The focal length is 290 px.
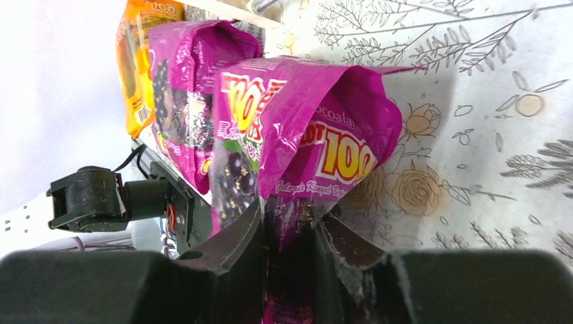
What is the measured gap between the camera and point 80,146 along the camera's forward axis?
0.652m

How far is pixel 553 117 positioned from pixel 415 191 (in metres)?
0.068

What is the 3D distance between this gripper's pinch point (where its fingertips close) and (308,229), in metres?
0.035

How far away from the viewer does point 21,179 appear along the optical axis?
0.607 metres

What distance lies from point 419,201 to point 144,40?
360 mm

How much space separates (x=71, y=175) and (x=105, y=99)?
12.89 inches

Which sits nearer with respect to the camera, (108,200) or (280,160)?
(280,160)

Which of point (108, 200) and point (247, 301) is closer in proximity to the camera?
point (247, 301)

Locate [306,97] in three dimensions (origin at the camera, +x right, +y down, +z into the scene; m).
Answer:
(0.007, -0.026, 0.114)

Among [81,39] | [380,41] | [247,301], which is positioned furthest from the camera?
[81,39]

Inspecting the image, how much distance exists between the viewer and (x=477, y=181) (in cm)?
13.9

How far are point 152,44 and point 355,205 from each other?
0.248m

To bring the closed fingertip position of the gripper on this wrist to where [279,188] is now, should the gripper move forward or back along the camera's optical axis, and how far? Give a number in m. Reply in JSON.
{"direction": "back", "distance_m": 0.036}

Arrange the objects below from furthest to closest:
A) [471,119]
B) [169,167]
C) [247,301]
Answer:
[169,167] → [471,119] → [247,301]

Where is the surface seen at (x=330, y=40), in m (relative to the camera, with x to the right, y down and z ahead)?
(0.029, -0.088, 0.205)

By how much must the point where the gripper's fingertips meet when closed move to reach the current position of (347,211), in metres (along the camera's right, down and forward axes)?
(0.041, 0.014, 0.052)

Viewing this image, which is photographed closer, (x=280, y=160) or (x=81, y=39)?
(x=280, y=160)

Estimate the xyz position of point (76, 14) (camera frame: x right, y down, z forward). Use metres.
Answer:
(-0.426, -0.302, 0.577)

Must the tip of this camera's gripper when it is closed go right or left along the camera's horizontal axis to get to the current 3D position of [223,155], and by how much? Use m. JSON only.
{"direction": "left", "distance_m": 0.039}

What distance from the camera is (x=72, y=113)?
24.53 inches

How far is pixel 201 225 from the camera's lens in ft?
1.313

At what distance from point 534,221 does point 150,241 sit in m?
0.663

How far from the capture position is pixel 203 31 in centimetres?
22.6

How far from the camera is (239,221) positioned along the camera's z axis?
106mm

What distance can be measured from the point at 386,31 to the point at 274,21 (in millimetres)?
108

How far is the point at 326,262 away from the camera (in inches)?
2.98

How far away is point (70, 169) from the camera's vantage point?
0.657m
